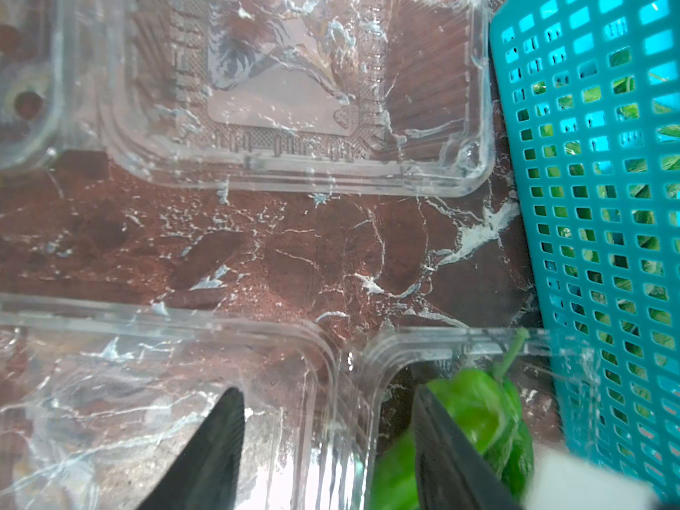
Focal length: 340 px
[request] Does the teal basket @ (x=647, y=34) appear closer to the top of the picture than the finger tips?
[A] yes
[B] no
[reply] [A] yes
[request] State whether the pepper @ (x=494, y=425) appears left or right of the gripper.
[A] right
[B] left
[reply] [A] right
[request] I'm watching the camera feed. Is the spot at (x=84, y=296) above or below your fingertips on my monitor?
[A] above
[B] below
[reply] [A] above
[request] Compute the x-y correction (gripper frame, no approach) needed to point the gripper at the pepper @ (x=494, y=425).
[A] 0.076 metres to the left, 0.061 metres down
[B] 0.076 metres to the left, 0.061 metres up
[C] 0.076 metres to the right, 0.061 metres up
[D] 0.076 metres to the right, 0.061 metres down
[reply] [D] 0.076 metres to the right, 0.061 metres down
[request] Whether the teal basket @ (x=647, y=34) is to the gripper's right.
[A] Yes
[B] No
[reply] [A] Yes
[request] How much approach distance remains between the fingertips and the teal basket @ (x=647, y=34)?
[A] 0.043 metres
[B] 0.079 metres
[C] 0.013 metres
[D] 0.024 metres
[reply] [B] 0.079 metres
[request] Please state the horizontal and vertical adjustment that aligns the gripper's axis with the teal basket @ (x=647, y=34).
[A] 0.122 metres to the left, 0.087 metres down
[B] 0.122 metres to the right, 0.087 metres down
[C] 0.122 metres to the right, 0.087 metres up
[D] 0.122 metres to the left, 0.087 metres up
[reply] [C] 0.122 metres to the right, 0.087 metres up
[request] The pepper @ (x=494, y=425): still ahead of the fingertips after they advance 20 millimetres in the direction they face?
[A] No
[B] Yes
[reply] [B] Yes
